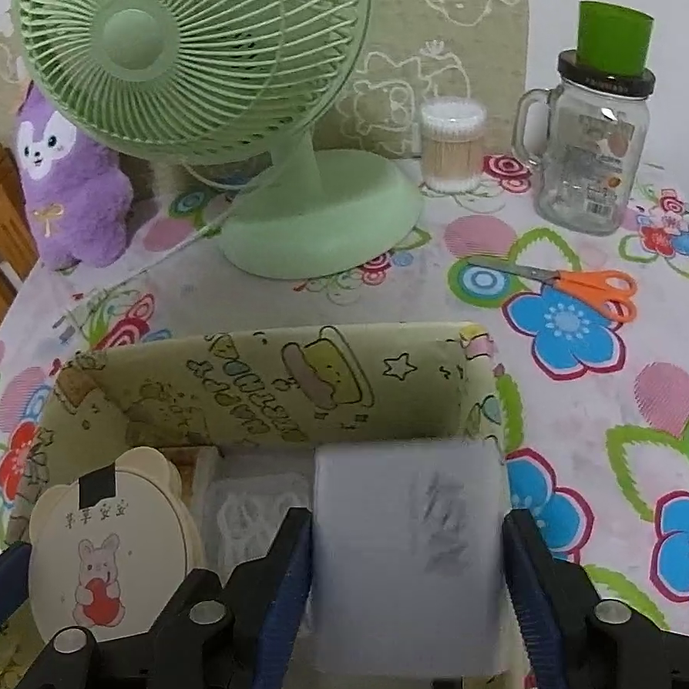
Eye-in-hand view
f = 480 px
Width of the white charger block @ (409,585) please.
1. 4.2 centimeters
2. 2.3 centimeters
1.
